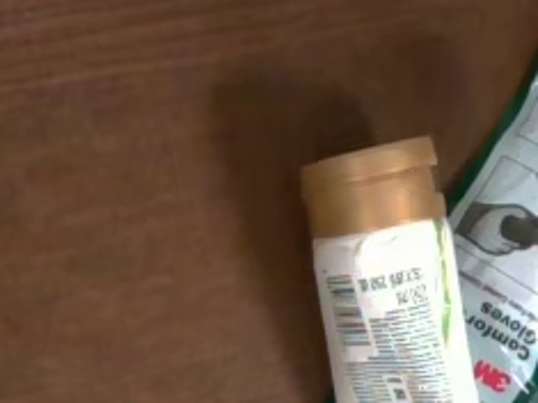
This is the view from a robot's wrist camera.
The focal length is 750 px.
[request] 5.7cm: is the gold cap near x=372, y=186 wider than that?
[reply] no
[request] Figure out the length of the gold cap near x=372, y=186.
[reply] 4.3cm
